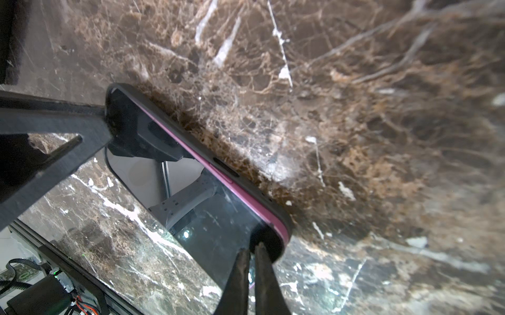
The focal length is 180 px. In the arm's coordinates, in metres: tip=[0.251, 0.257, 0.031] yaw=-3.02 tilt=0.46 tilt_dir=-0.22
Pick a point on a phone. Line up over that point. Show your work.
Phone: pixel (218, 214)
Spot straight below the gripper: (256, 246)
Gap right in the image ≈ -0.026 m
Gap up in the image ≈ 0.010 m
Image right, in the arm's axes = (cos(yaw), sin(yaw)) = (cos(-3.02), sin(-3.02)) = (-0.993, -0.121)
Image up, in the arm's axes = (-sin(yaw), cos(yaw)) = (0.121, -0.993)
Move = gap right * image right + gap up * image up = -0.026 * (-0.993, -0.121) + 0.010 * (0.121, -0.993) = (0.027, -0.007) m
Target = tip + move = (0.251, 0.257) + (0.027, -0.007) = (0.278, 0.250) m
Length of the move = sqrt(0.027^2 + (-0.007)^2) = 0.028 m
Lined up before moving (within 0.02 m)? 0.028 >= 0.02, so no
